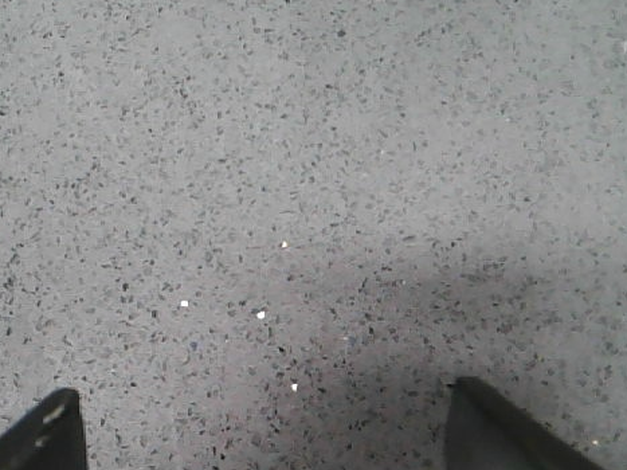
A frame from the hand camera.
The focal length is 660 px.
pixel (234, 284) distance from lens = 240 millimetres
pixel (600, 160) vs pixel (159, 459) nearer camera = Pixel (159, 459)
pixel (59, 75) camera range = 260 millimetres
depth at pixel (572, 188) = 261 millimetres
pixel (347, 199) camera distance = 253 millimetres
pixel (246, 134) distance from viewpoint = 258 millimetres
